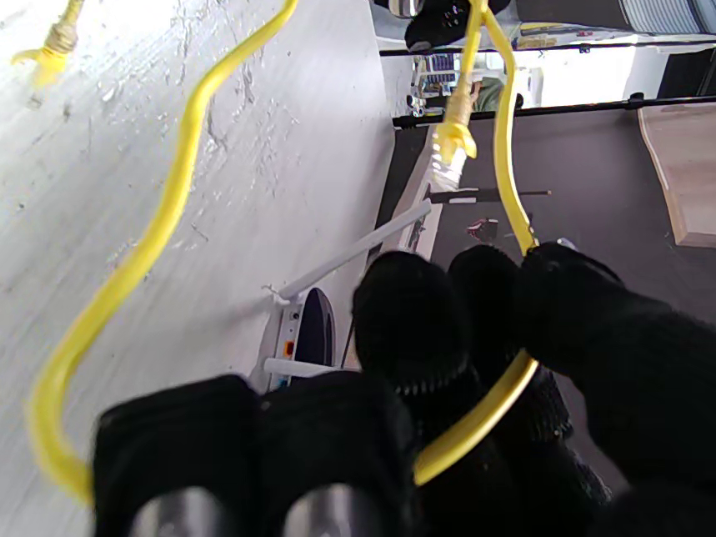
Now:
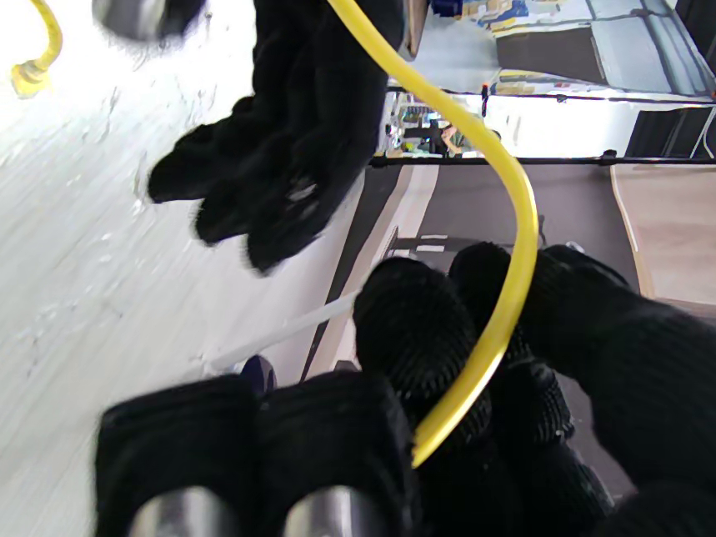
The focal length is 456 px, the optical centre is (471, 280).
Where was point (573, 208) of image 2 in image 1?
[601, 153]
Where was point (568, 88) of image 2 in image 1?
[592, 37]
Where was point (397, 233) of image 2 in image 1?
[429, 189]
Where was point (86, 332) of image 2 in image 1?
[182, 250]
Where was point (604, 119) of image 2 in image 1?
[630, 72]
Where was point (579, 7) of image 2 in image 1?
out of view
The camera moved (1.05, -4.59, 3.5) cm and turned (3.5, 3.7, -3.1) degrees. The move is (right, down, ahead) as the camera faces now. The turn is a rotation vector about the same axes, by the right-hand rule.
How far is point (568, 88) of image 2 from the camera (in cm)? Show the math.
Match in image 1: (592, 37)
Lens distortion: small
With the camera's turn undone = (592, 37) rotated by (-3.5, -3.7, 3.1) degrees = (570, 81)
Parallax in y = 81 - 88 = -7 px, too small to triangulate
Estimated depth ≈ 165.0 cm
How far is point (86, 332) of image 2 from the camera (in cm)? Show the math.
Match in image 1: (182, 250)
Lens distortion: small
With the camera's turn undone = (182, 250) rotated by (-3.5, -3.7, 3.1) degrees = (141, 260)
Parallax in y = 260 - 332 = -72 px
Pixels from centre = 260 - 280 = -20 px
Depth = (focal length · move down - pixels from centre · move ahead) / parallax = (456 · (-4.59) - (-20) · 3.5) / (-72) = (-2093.04 - (-70)) / (-72) = -2023.04 / (-72) = 28.1 cm
